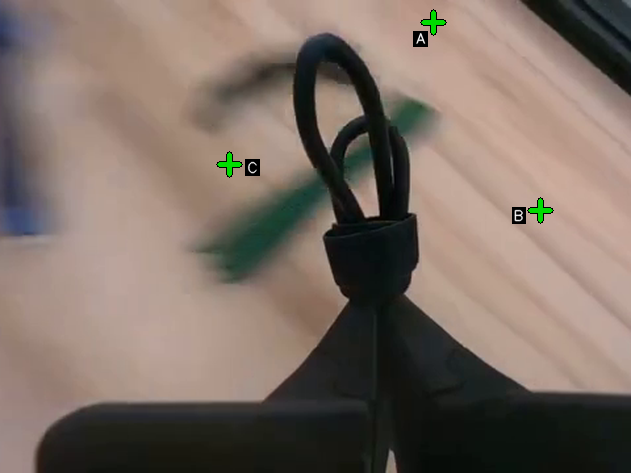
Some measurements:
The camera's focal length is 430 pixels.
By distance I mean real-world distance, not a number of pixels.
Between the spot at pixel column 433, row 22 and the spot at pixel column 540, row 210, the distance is 6.0 inches.
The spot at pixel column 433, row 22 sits 11.7 inches from the camera.
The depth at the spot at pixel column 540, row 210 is 10.9 inches.
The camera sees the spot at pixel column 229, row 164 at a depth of 10.8 inches.
